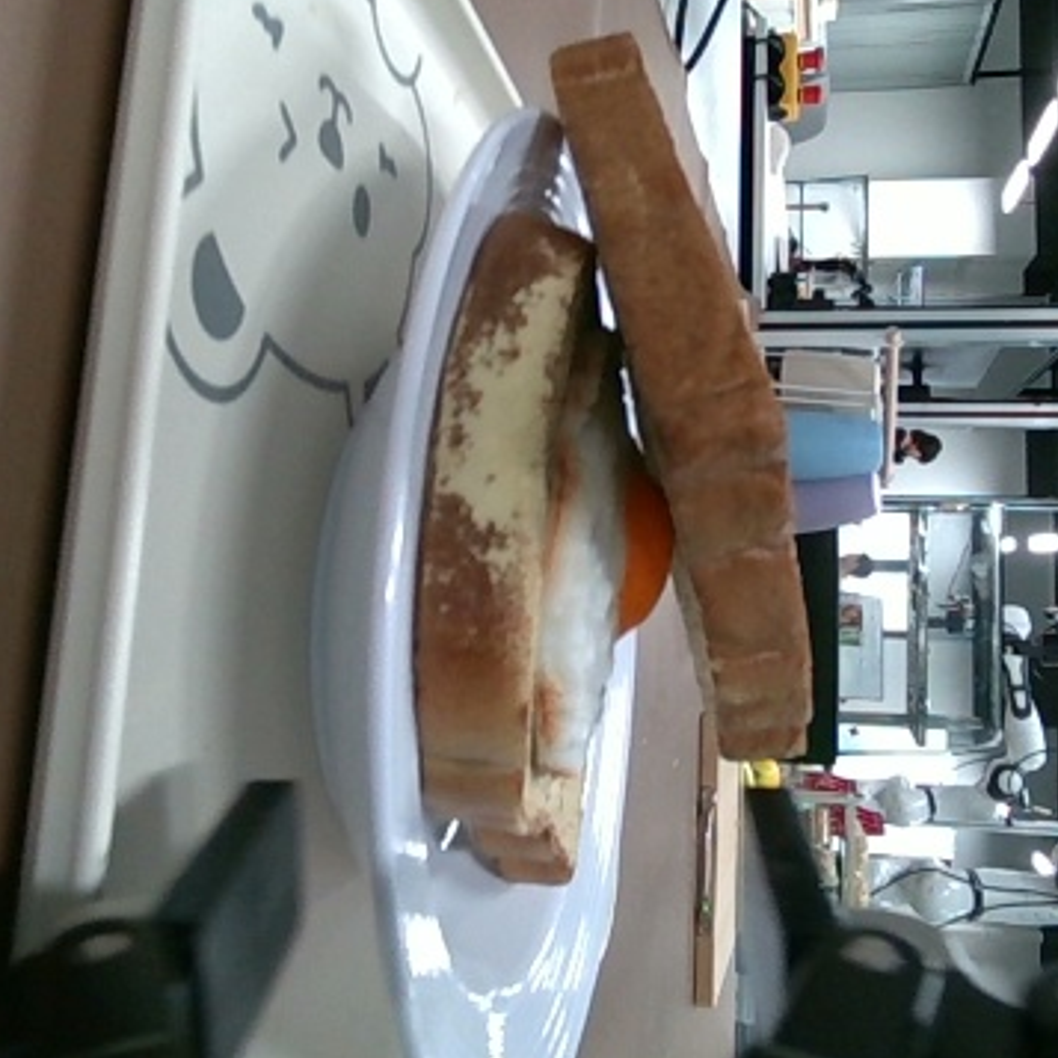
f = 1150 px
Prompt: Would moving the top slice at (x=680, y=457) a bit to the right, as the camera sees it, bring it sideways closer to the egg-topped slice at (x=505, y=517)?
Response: no

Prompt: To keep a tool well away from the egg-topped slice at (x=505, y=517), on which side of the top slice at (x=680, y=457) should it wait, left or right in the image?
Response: right

